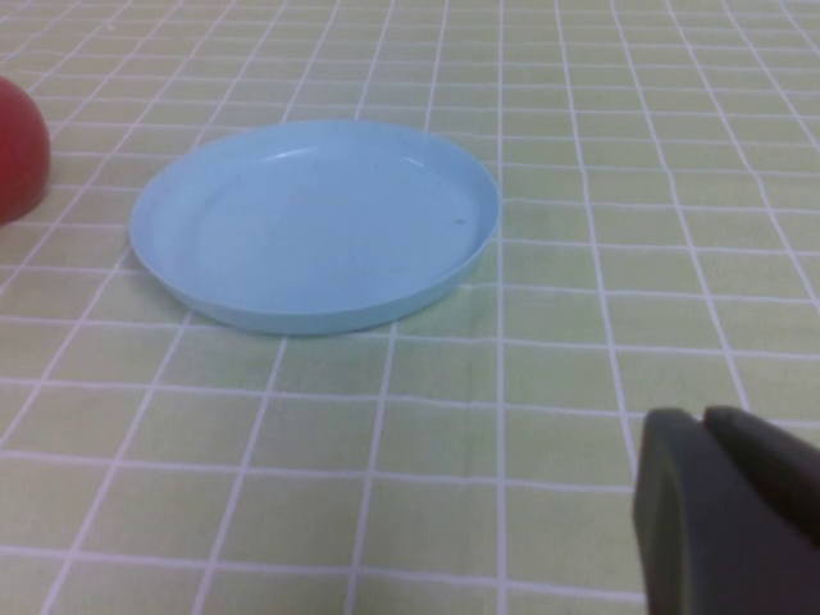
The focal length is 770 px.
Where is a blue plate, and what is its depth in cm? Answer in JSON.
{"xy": [313, 224], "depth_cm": 43.1}
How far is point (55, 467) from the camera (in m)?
0.30
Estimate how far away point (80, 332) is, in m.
0.36
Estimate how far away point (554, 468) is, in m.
0.30
